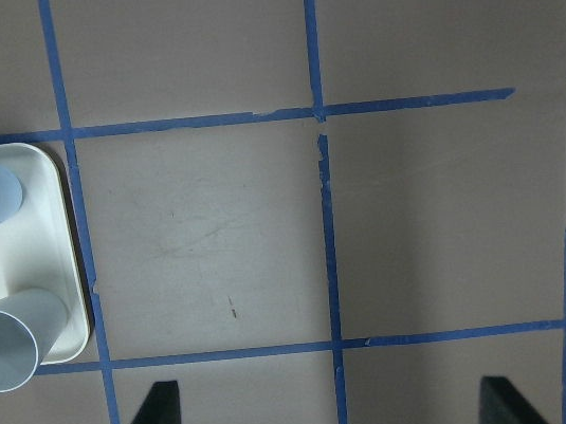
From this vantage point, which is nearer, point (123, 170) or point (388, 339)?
point (123, 170)

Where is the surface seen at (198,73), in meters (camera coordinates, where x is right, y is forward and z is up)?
(-0.078, 0.457, 0.129)

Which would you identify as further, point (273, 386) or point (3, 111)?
point (273, 386)

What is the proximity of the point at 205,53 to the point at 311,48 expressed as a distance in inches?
3.84

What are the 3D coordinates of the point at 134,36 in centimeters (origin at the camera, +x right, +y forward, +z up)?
(-13.5, 45.0, 16.1)

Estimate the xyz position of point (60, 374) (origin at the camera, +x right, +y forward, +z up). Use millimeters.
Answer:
(-232, 513, -170)

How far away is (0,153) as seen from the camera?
0.468m

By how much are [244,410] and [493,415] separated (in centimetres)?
42.9

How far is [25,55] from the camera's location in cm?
45.3

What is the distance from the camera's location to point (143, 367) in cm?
51.2

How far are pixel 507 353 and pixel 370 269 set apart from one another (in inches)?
6.82

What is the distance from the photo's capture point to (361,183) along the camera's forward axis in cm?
47.7

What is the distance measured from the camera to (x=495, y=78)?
45.8 cm

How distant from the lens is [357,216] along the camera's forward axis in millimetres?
483

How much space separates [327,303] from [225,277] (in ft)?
0.350

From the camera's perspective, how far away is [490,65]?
45.6cm

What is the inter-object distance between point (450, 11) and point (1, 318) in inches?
20.21

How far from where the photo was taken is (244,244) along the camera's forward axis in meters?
0.488

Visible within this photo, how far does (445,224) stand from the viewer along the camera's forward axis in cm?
48.5

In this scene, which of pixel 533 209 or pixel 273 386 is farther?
pixel 273 386

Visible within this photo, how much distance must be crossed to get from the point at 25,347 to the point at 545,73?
560 millimetres
